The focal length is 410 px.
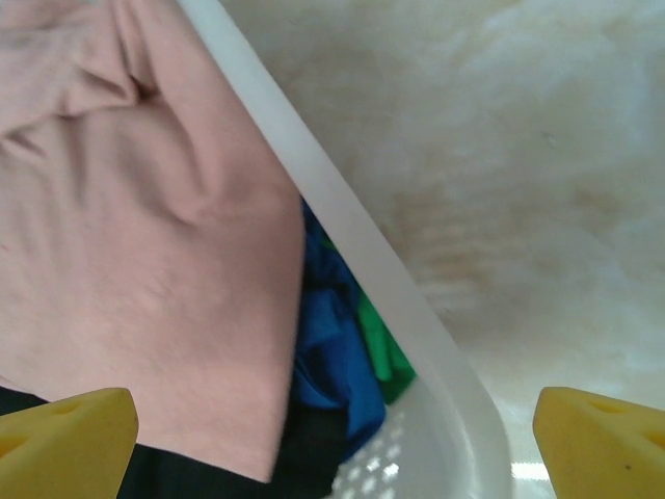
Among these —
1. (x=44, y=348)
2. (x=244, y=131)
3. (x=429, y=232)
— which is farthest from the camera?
(x=429, y=232)

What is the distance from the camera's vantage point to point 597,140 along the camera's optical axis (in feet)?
0.63

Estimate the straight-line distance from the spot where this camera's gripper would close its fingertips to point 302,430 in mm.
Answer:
93

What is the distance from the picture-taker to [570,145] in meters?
0.20

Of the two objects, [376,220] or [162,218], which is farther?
[376,220]

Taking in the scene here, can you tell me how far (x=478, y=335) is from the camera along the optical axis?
20.6 cm

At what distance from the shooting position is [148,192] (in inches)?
6.29

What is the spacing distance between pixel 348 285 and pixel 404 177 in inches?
3.04

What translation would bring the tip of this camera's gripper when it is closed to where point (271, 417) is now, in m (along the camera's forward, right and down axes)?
(0.066, -0.024, 0.029)

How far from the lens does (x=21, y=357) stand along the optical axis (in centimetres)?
18.1

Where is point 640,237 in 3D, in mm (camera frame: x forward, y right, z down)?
(182, 139, -7)

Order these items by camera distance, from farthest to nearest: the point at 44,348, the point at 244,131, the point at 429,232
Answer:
1. the point at 429,232
2. the point at 44,348
3. the point at 244,131

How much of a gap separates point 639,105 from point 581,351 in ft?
0.38

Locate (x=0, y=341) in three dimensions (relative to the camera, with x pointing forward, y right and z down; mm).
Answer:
(183, -150, 40)

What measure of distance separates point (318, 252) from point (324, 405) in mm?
68

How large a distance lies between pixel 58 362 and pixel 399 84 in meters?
0.22

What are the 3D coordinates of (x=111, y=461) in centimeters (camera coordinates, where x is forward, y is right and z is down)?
(8.5, -4.6, 4.3)

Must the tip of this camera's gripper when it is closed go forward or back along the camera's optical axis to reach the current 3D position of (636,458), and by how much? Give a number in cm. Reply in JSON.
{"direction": "back", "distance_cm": 2.9}

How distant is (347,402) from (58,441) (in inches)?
5.10

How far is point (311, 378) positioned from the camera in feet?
0.58

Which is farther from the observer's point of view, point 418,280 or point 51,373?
point 418,280

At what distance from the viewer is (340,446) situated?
180mm

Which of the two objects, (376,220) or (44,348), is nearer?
(44,348)

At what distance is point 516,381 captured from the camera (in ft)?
0.65

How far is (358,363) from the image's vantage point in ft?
0.59

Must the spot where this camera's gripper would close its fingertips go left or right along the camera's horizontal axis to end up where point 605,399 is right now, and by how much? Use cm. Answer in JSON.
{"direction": "right", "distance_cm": 5.5}

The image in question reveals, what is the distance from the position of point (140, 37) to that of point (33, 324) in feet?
0.42
